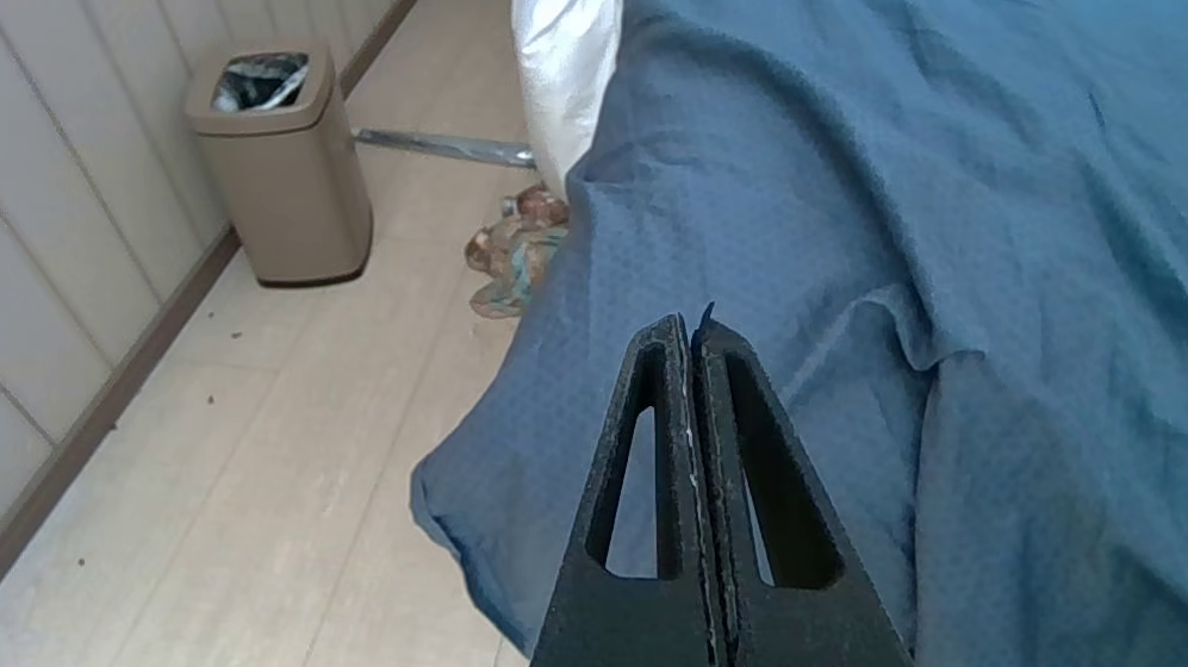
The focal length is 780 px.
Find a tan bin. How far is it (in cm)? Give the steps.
Location: (281, 161)
Opposite edges: (246, 43), (313, 285)
Apparent span = √((313 − 246)² + (285 − 43)²) = 251 px
Actual span ≈ 33.9 cm
Distance = focal length × actual span ÷ apparent span = 780 × 33.9 ÷ 251 = 105.3 cm
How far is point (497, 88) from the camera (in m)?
1.50
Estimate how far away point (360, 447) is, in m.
0.98
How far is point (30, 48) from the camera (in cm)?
82.1
